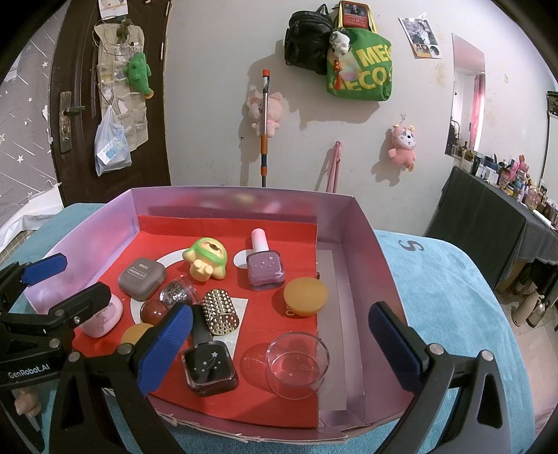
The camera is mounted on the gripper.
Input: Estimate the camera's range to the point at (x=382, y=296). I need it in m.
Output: 0.132
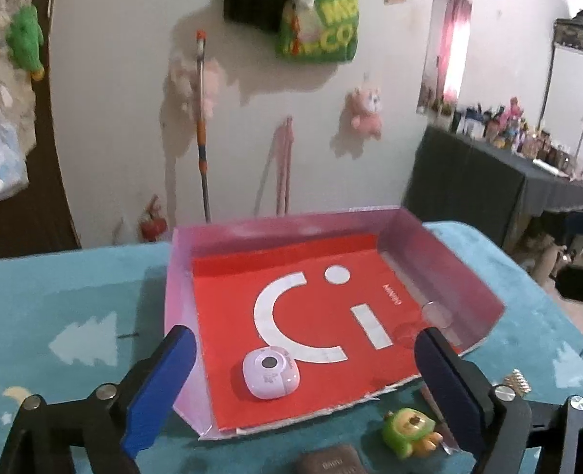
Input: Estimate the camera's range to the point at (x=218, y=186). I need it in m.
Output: 1.325
